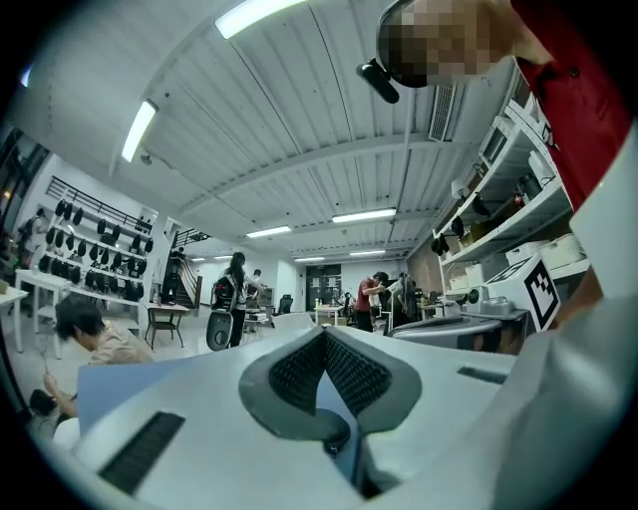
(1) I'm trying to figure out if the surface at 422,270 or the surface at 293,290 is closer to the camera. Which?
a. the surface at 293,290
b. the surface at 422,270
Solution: b
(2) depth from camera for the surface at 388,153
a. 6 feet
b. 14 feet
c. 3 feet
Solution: a
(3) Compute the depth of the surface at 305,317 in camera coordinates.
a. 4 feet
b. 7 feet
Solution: a
